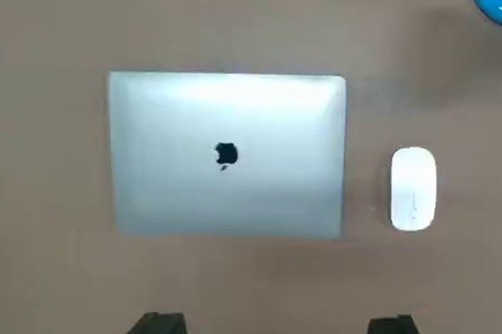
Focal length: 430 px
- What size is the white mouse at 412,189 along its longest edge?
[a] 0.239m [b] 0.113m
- b
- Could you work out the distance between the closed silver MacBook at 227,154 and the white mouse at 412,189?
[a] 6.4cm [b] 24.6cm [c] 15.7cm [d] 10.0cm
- b
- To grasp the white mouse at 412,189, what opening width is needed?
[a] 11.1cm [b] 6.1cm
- b
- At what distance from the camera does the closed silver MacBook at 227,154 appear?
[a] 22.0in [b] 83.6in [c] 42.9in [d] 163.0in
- a
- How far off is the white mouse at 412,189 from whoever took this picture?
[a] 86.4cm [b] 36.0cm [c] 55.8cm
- c
